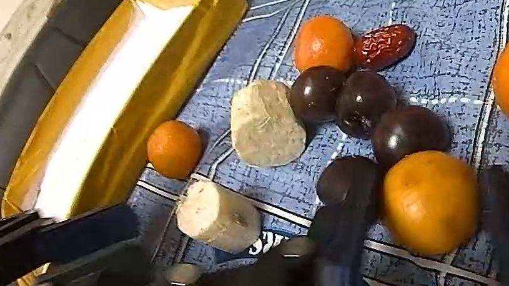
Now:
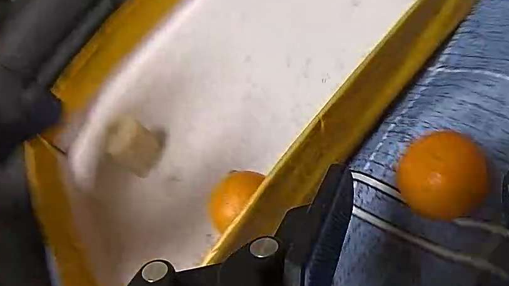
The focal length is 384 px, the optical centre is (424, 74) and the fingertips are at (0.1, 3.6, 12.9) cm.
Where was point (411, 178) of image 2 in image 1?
[151, 152]
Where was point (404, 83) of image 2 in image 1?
[180, 102]
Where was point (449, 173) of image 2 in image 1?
[168, 144]
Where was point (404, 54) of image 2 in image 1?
[163, 83]
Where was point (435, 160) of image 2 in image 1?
[157, 137]
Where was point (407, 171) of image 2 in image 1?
[151, 149]
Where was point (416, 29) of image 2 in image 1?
[168, 66]
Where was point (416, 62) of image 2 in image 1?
[181, 88]
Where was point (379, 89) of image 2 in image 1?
[149, 111]
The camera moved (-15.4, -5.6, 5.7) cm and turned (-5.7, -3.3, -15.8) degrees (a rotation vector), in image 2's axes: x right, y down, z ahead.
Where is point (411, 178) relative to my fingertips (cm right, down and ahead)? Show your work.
Same point in image 1: (151, 152)
Lens distortion: too large to triangulate
Depth by eye ≈ 14.0 cm
Right of the camera = (x - centre x) * depth / focal length = (411 - 424) * 14.0 / 384 = -0.5 cm
Down from the camera = (y - centre y) * depth / focal length = (178 - 74) * 14.0 / 384 = 3.8 cm
Offset = (right, down, depth) - fingertips = (-0.5, 3.8, 14.0) - (0.1, 3.6, 12.9) = (-0.6, 0.2, 1.1) cm
If I closed now, would that point be between the fingertips? maybe
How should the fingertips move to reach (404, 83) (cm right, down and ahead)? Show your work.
Same point in image 1: (180, 102)
Lens distortion: too large to triangulate
Depth by eye ≈ 18.4 cm
Right of the camera = (x - centre x) * depth / focal length = (404 - 424) * 18.4 / 384 = -1.0 cm
Down from the camera = (y - centre y) * depth / focal length = (83 - 74) * 18.4 / 384 = 0.4 cm
Offset = (right, down, depth) - fingertips = (-1.0, 0.4, 18.4) - (0.1, 3.6, 12.9) = (-1.1, -3.2, 5.5) cm
If I closed now, would that point be between the fingertips? no
